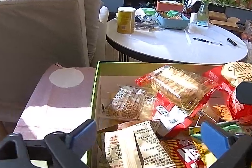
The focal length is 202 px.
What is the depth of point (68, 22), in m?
0.408
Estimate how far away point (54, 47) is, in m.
0.464
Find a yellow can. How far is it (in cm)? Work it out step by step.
Location: (126, 20)
Edge pixels: (124, 34), (126, 7)
Size in the image = √((126 − 124)² + (34 − 7)²) = 27 px
Real size ≈ 12.3 cm
Depth = focal length × real size / size in the image = 202 × 12.3 / 27 = 92.0 cm
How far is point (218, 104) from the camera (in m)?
0.247
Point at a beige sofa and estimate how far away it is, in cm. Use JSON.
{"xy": [14, 17], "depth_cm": 35.7}
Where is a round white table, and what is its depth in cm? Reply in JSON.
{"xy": [174, 49], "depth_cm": 78.7}
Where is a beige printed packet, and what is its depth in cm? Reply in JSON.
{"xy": [132, 151], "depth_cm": 16.5}
